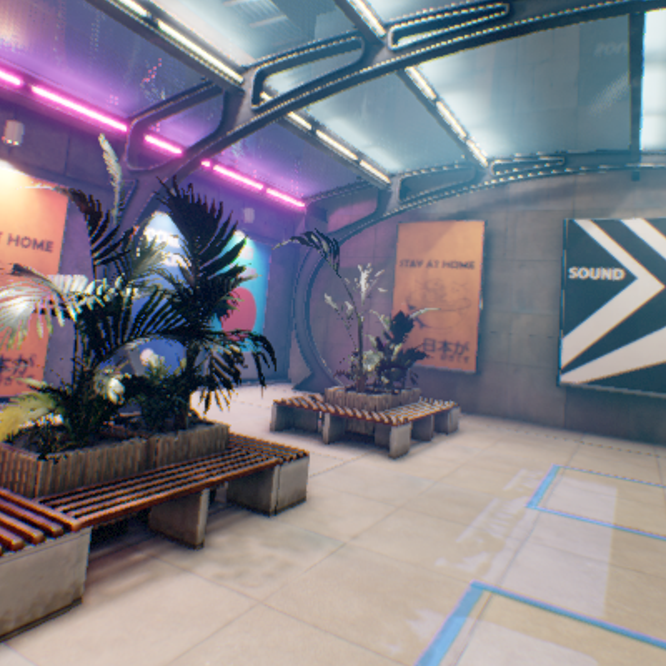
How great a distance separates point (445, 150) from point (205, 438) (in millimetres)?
13534

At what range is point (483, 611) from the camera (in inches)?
188

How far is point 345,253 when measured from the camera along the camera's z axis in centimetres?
1830

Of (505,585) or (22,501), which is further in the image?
(505,585)

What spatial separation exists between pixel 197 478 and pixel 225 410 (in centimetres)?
728

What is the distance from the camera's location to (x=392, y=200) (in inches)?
625

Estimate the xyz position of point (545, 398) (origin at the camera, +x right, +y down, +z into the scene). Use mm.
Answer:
(5832, 1682, 15273)

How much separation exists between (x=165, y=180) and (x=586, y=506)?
29.9 ft

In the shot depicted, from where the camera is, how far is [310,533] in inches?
236

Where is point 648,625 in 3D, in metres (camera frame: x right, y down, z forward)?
(2.60, 2.36, 4.86)

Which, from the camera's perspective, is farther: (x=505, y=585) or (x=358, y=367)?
(x=358, y=367)

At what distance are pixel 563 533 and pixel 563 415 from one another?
8949mm

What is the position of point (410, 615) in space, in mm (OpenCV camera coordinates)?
(602, 2188, 4594)

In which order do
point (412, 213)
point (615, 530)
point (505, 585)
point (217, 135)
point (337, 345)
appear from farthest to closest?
point (337, 345) → point (412, 213) → point (217, 135) → point (615, 530) → point (505, 585)

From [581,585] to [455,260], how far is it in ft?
36.7

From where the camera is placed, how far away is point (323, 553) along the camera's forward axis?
5.55 meters

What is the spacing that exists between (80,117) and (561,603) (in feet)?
35.5

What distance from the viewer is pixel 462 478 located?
8.80 m

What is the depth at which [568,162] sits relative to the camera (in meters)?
13.5

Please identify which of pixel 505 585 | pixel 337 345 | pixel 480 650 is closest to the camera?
pixel 480 650

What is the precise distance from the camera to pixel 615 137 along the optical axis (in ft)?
47.1

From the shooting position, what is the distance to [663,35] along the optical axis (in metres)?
13.8

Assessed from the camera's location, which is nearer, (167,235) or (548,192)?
(167,235)
